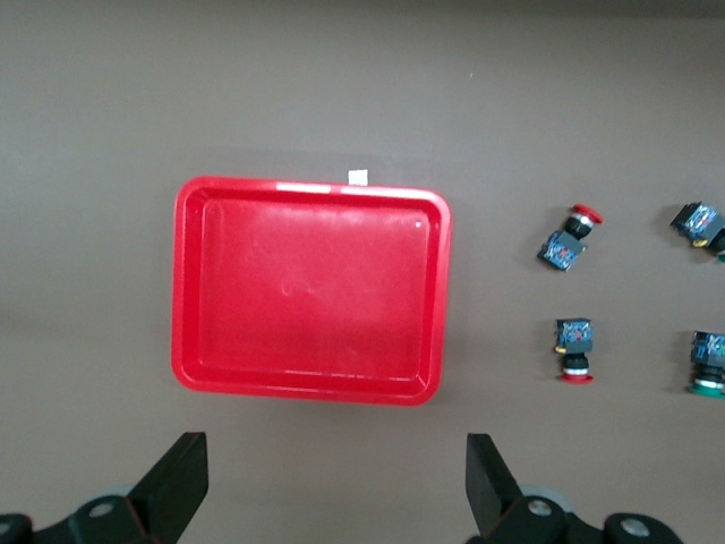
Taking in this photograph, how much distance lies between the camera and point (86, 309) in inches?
22.77

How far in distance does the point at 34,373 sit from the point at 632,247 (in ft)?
2.640

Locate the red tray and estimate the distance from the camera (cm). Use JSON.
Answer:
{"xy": [312, 289], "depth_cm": 56.2}

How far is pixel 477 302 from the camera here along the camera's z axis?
1.845 ft

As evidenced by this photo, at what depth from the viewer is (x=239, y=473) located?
0.600 metres

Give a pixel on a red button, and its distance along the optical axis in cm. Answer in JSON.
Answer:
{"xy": [566, 240], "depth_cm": 53.1}

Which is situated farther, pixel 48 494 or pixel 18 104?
pixel 48 494

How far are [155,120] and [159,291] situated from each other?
217 millimetres

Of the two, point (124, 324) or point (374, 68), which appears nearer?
point (374, 68)

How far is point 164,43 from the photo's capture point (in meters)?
0.538

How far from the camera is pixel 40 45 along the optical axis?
1.780ft

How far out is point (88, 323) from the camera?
1.904ft

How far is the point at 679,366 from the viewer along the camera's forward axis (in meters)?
0.566

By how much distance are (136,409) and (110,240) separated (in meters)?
0.230

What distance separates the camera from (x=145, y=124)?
548mm

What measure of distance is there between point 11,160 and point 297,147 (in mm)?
369

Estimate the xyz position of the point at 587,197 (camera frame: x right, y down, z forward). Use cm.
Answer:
(27.5, -9.8, 54.3)

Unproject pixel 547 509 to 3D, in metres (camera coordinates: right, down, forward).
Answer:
(0.043, 0.055, 0.103)
